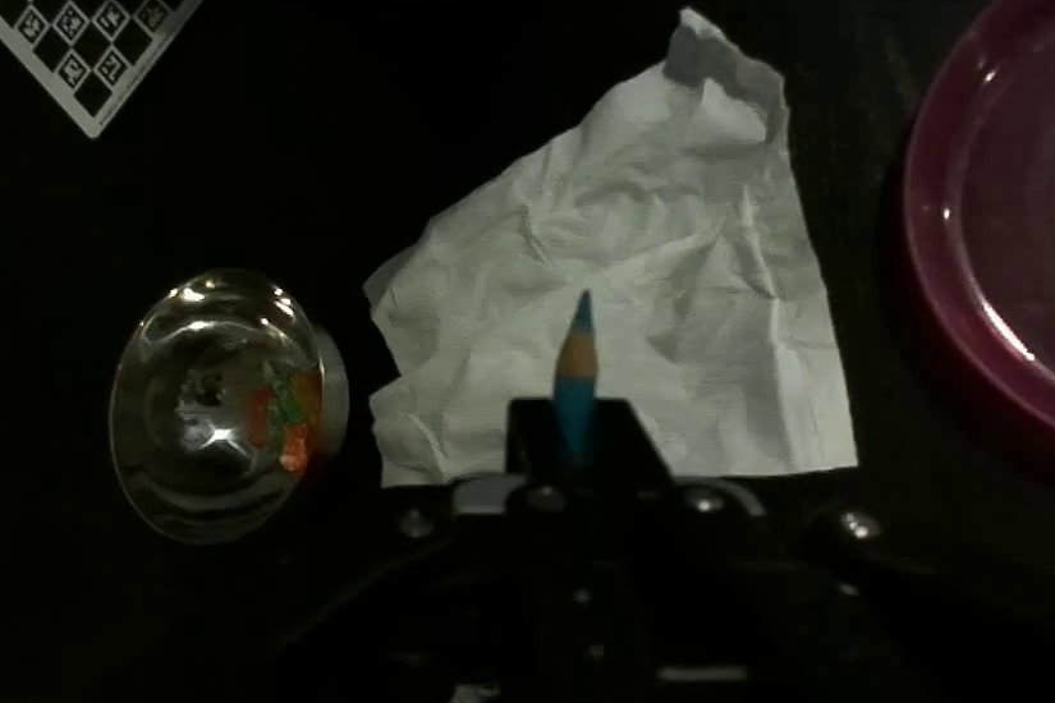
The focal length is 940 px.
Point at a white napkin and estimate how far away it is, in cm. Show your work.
Pixel: (647, 214)
Endpoints: (367, 284), (805, 233)
Size in the image = √((805 - 367)² + (284 - 233)²) = 441 px
True size ≈ 19.0 cm
Distance from the camera = focal length × true size / size in the image = 940 × 19.0 / 441 = 40.5 cm
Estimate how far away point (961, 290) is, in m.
0.32
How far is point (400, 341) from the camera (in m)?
0.43
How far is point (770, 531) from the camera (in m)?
0.12
